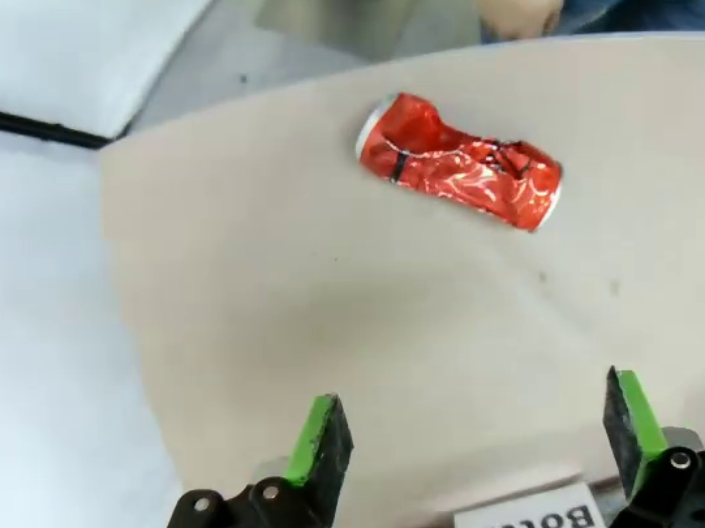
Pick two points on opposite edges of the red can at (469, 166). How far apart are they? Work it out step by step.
Physical span ≈ 12.7 cm
Endpoints: (366, 123), (556, 203)
Apparent span = √((556 − 366)² + (203 − 123)²) = 206 px
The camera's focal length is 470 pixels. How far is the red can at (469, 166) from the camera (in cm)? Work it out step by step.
Depth = focal length × physical span / apparent span = 470 × 12.7 / 206 = 29.0 cm
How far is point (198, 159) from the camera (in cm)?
32.8
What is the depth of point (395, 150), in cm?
28.3
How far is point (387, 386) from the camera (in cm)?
34.0
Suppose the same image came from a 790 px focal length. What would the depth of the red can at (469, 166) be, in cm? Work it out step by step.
Depth = focal length × physical span / apparent span = 790 × 12.7 / 206 = 48.7 cm
